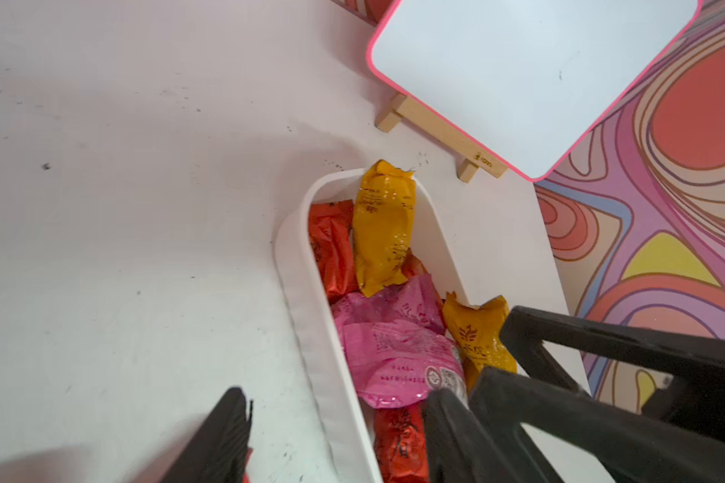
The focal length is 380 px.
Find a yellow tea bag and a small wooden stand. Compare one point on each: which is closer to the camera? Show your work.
Yellow tea bag: at (385, 196), depth ≈ 32.5 cm
Small wooden stand: at (404, 108), depth ≈ 42.3 cm
Compare the depths: 32.5 < 42.3
Closer: yellow tea bag
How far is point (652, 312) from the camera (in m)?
0.586
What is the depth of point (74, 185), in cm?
25.0
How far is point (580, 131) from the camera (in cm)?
53.1
